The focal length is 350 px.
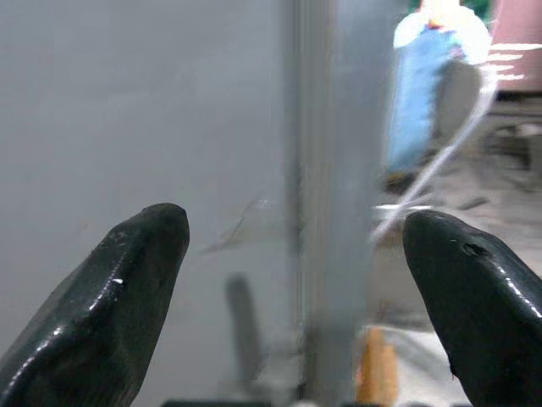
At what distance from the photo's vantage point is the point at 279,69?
0.15 m

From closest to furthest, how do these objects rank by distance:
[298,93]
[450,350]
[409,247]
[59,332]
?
[59,332]
[450,350]
[409,247]
[298,93]

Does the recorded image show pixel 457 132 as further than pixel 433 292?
Yes

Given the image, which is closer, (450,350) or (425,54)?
(450,350)

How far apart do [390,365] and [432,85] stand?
0.77 metres

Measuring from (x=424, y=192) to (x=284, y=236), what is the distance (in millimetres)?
818

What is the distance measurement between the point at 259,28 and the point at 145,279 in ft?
0.37

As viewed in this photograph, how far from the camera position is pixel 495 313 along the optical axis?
0.209ft

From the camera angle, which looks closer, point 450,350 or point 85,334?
point 85,334

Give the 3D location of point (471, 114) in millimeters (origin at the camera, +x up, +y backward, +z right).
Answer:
(211, -823, 473)

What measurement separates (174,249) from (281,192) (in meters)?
0.09

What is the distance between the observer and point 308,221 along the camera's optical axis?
0.18 meters

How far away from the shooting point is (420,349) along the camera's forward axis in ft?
3.20

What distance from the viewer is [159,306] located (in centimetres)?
8.0

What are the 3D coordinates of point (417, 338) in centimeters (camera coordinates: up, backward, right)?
(-39.8, -100.4, 41.9)

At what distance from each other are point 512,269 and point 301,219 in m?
0.12

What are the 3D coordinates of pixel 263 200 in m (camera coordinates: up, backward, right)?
(0.001, -0.181, -0.005)

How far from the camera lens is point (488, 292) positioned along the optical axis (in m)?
0.07

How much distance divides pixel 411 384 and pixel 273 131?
0.97m

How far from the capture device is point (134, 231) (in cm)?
7.4

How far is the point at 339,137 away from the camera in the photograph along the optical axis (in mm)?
140

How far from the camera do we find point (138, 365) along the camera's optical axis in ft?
0.23

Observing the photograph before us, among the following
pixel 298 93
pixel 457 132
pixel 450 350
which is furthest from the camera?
pixel 457 132
